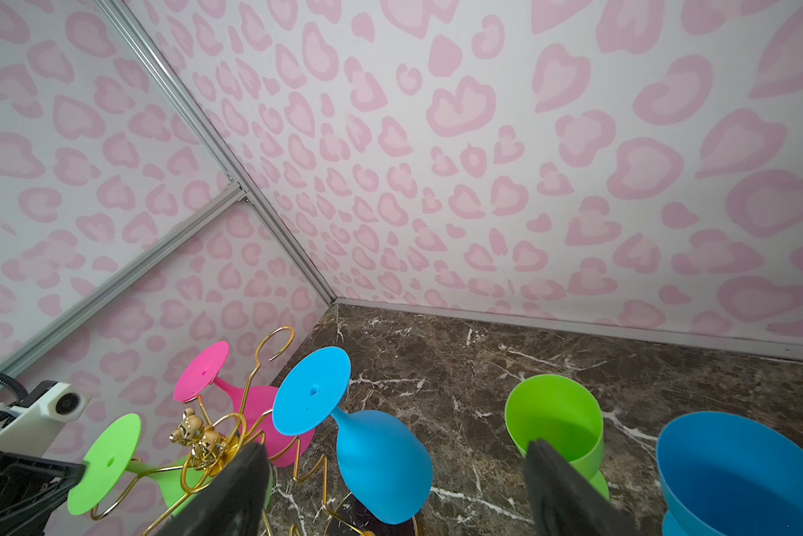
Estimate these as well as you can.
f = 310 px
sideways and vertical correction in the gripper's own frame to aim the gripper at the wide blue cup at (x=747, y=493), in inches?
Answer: right by 11.3 and down by 6.6
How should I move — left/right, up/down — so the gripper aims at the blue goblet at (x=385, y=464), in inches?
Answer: left by 0.2 and down by 7.2
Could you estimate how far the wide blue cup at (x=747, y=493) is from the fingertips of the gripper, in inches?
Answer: 13.5
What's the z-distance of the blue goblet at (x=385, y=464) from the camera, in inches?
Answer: 11.4
